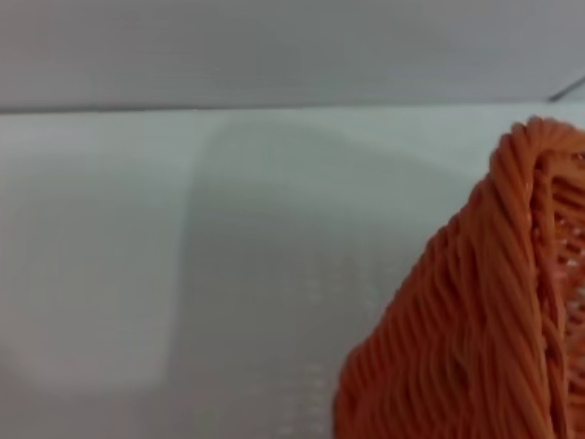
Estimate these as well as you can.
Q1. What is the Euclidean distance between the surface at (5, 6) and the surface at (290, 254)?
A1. That's roughly 13.5 centimeters.

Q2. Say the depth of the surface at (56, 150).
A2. 31.7 centimeters from the camera.

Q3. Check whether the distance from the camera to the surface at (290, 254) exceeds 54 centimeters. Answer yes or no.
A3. No

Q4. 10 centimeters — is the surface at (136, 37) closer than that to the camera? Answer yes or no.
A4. No

